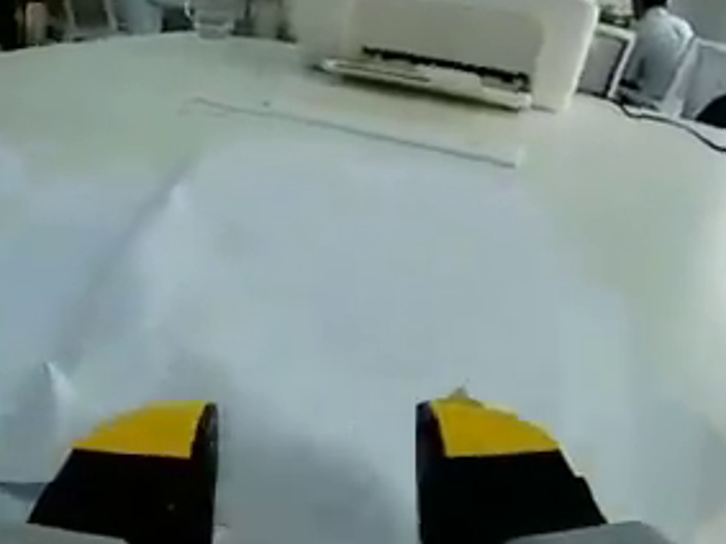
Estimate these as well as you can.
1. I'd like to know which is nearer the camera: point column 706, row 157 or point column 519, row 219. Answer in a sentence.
Looking at point column 706, row 157 and point column 519, row 219, what sits nearer the lens is point column 519, row 219.
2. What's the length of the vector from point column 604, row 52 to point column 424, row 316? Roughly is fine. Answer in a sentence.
The direct distance between point column 604, row 52 and point column 424, row 316 works out to 196 cm.
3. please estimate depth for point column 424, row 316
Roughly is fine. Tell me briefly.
The depth of point column 424, row 316 is 20 cm.
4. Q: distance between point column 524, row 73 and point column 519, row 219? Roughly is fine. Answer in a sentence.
The 3D distance between point column 524, row 73 and point column 519, row 219 comes to 46 cm.
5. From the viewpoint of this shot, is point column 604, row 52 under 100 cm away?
No
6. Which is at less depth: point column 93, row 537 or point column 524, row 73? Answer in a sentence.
Between point column 93, row 537 and point column 524, row 73, the one closer to the camera is point column 93, row 537.
